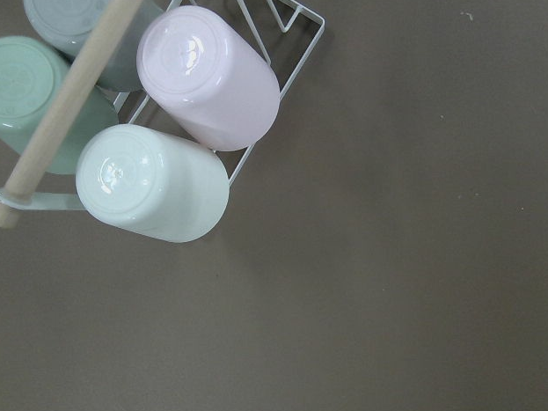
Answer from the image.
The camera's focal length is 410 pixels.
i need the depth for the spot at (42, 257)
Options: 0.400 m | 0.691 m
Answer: 0.400 m
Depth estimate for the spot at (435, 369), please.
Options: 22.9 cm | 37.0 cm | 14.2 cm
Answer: 37.0 cm
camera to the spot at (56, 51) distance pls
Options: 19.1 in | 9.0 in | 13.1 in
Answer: 9.0 in
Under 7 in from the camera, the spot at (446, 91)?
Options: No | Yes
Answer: No
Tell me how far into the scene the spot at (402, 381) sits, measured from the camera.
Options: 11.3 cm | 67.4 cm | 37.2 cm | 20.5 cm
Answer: 37.2 cm
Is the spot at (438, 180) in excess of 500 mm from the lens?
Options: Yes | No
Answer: No
